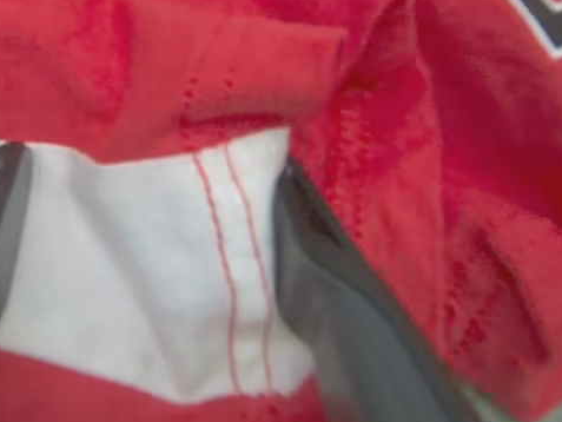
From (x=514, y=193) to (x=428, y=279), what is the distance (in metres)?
0.019

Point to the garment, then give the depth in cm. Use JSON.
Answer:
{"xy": [106, 20], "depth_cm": 9.7}

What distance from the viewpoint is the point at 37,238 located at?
0.312 ft

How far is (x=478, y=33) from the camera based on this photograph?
0.308 ft

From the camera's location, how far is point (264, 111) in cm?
9.6

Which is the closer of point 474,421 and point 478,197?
point 474,421

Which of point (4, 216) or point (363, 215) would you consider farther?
point (363, 215)

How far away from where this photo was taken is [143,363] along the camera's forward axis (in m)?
0.093

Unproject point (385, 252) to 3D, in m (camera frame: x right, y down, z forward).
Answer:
(0.016, 0.006, 0.099)

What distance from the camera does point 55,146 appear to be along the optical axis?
0.098 metres

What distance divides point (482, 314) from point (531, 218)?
1.6cm

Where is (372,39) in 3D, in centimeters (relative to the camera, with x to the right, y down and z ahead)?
(1.5, -2.9, 10.0)

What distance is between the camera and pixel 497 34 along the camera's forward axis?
0.093 m

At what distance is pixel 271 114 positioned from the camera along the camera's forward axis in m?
0.098

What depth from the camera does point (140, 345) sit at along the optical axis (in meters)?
0.094

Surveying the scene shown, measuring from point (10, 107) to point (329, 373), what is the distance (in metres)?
0.069

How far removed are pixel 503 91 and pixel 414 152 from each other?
0.016 m
